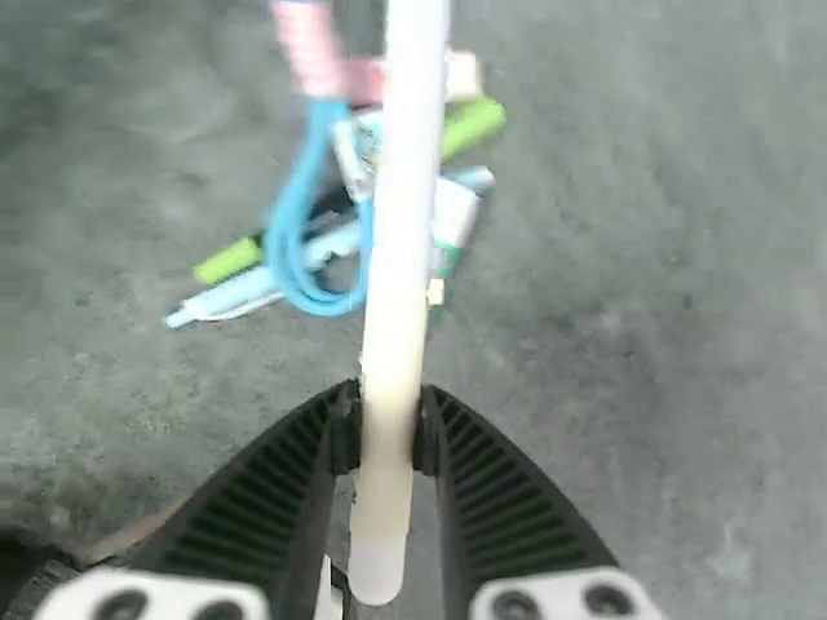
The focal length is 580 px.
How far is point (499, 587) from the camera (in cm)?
7.5
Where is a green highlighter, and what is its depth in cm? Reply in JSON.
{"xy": [465, 127], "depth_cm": 23.6}
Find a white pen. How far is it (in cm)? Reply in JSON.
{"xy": [399, 195], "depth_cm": 12.7}
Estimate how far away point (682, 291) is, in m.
0.265
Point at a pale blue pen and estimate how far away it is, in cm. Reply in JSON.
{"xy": [220, 301], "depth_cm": 22.9}
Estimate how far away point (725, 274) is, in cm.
26.7
